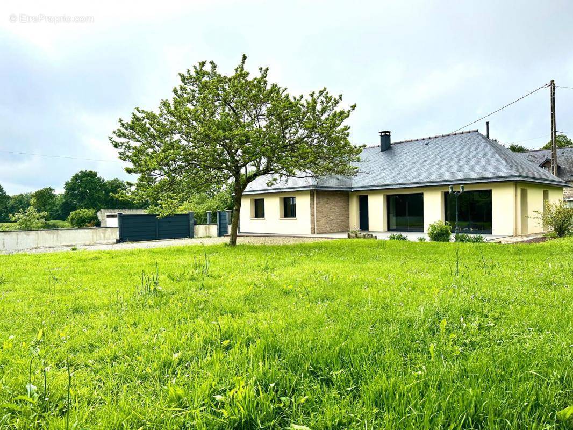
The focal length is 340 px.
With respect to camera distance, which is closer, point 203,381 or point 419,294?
point 203,381

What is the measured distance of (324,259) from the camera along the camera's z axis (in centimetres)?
825

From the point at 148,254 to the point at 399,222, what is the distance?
648 inches

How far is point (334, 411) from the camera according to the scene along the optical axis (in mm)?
1791

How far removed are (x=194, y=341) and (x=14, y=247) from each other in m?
19.2

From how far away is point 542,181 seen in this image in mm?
18469

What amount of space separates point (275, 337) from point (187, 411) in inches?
38.7

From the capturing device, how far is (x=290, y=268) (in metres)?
6.73

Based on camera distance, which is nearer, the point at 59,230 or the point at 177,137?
the point at 177,137

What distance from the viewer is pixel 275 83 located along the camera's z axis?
12219 millimetres

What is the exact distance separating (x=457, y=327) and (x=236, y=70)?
11.2 m

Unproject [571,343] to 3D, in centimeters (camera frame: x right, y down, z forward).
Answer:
(210, 94, 253)

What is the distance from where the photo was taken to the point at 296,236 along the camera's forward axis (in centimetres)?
2036

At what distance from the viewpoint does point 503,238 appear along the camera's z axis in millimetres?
16219

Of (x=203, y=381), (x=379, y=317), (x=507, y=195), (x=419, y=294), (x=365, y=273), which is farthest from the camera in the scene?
(x=507, y=195)

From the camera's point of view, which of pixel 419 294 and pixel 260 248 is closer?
pixel 419 294

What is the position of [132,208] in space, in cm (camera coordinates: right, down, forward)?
(-2528, -101, 5638)

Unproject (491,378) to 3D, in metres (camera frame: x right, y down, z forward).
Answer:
(1.21, 0.96, 2.02)

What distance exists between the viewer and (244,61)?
1189cm

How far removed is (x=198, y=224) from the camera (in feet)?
82.1

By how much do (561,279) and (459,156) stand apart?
17115mm

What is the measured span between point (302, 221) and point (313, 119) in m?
11.5

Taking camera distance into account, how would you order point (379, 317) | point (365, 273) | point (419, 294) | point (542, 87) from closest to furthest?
point (379, 317), point (419, 294), point (365, 273), point (542, 87)
